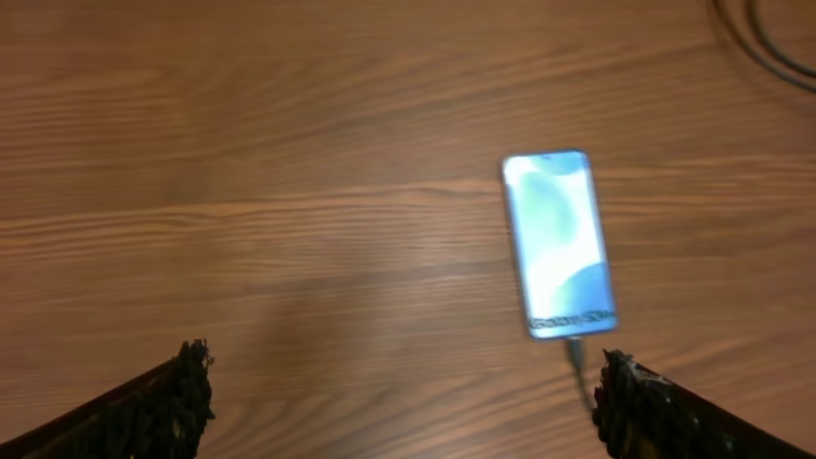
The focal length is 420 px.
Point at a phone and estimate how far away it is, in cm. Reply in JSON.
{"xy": [565, 282], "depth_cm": 34.6}
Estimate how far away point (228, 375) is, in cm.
32.1
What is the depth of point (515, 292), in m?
0.35
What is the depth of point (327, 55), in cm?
36.9
